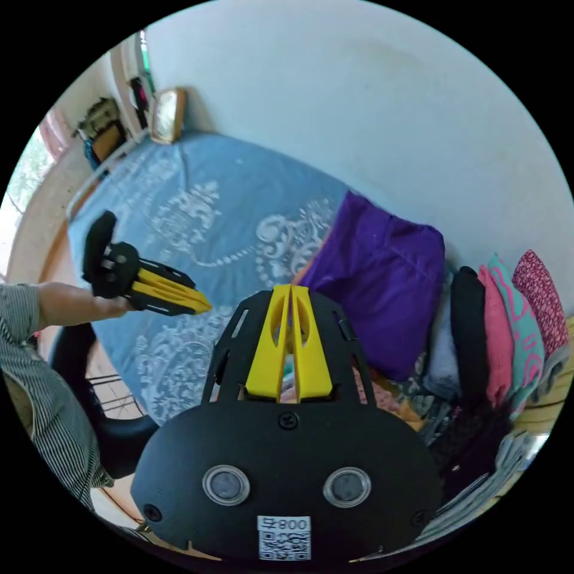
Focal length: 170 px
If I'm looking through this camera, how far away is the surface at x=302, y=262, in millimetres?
Looks like 543 millimetres.
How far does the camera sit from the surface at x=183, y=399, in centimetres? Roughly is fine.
Its depth is about 43 centimetres.
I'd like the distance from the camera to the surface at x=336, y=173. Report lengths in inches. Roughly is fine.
It's roughly 24 inches from the lens.
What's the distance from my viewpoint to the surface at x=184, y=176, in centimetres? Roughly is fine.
63 centimetres.
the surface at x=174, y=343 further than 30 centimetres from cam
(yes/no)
Yes.
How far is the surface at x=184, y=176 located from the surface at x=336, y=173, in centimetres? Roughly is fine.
74 centimetres
